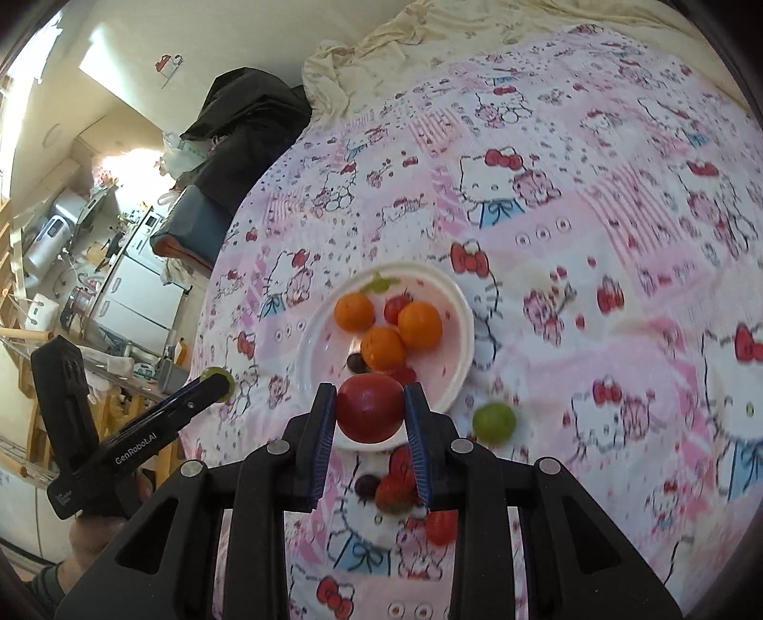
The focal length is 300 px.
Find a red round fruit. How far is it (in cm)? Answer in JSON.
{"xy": [369, 401], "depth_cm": 11.3}
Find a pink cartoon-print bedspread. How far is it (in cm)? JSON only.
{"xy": [573, 175], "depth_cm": 22.7}
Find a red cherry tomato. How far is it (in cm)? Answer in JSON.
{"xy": [398, 302], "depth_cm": 29.0}
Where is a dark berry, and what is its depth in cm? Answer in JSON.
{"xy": [366, 485], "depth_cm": 22.4}
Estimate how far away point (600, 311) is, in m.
0.180
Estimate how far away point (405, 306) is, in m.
0.286
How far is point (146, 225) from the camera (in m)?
2.128
